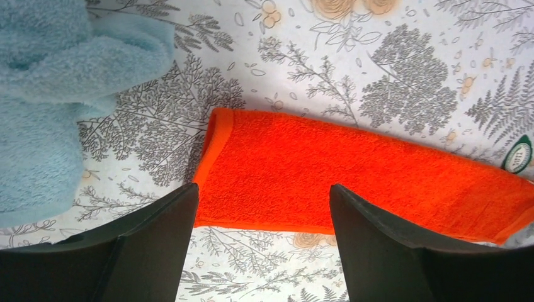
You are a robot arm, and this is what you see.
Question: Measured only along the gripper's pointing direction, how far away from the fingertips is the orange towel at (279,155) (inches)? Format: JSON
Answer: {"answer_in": 2.7}

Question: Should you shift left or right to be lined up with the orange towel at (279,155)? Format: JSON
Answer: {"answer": "right"}

